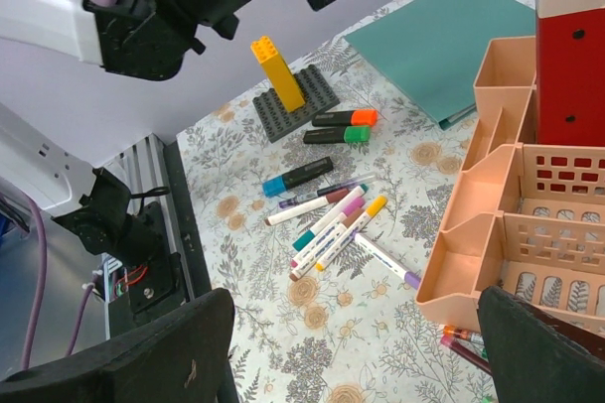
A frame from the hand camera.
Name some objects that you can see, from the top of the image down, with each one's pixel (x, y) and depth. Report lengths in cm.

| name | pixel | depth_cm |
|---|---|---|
| teal folder | [433, 51] | 66.7 |
| yellow toy brick tower | [282, 80] | 65.0 |
| gray toy brick baseplate | [320, 97] | 69.6 |
| orange highlighter | [364, 117] | 62.0 |
| green highlighter | [350, 134] | 61.0 |
| blue highlighter | [298, 176] | 60.3 |
| white marker pen | [313, 204] | 57.4 |
| yellow marker pen | [322, 263] | 51.9 |
| white marker pen | [409, 277] | 46.7 |
| orange highlighter | [472, 336] | 41.2 |

